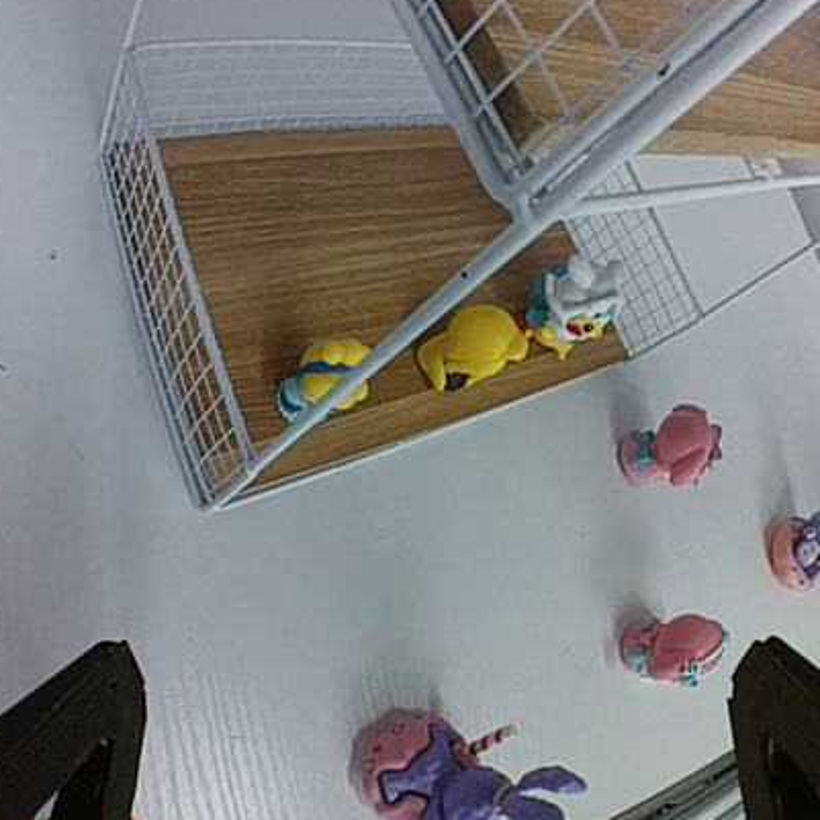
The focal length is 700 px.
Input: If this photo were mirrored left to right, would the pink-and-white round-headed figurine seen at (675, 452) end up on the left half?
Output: yes
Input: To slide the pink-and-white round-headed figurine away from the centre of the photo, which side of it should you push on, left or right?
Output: left
